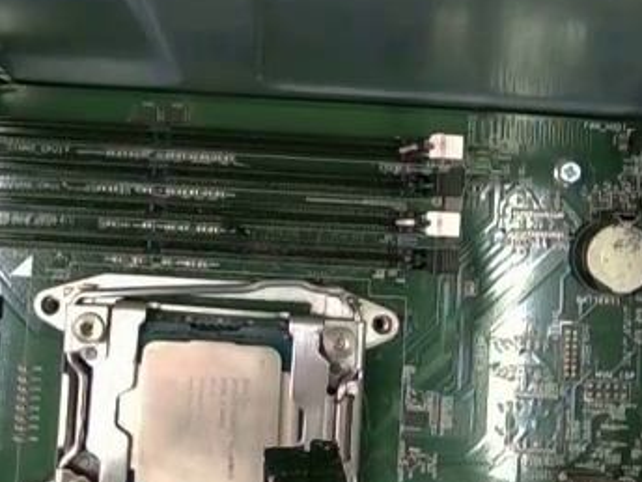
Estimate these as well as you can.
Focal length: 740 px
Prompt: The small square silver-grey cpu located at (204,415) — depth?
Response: ~20.2 centimetres

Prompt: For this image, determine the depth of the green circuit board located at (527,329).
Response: ~21.9 centimetres

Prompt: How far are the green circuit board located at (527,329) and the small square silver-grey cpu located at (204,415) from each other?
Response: ~9.5 centimetres

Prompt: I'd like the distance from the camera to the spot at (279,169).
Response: ~21.0 centimetres

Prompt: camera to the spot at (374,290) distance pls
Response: ~21.5 centimetres

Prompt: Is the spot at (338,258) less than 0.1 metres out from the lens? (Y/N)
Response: N

